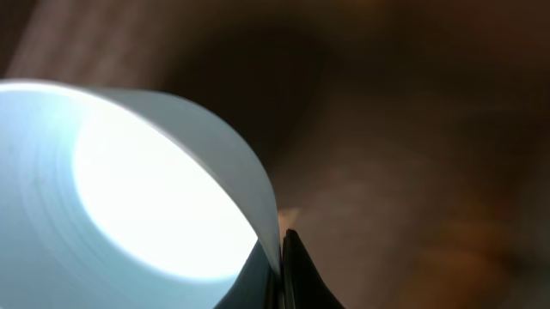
Q: How far away does point (404, 19) sit from the point where this was shot? (in millimetres) Roughly is fine. Spell it out.
A: one hundred seventy-seven millimetres
Q: I want to know how far point (451, 65) is from the camera. (in millimetres) Roughly is fine. Spell it out.
A: one hundred eighty-four millimetres
Q: Need depth of point (265, 240) from the camera. (in millimetres) Roughly is fine. Spell it out.
A: eighty-seven millimetres
